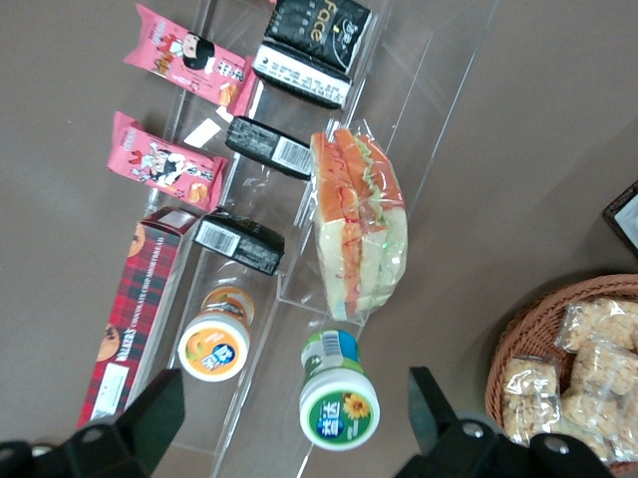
How far does the green-lidded jar sit from the gripper fingertips? 11.7 cm
The sandwich is the target. How far do I shift sideways and vertically to align? right 2.9 cm / up 4.9 cm
How far does the camera sit from the sandwich? 20.7 cm
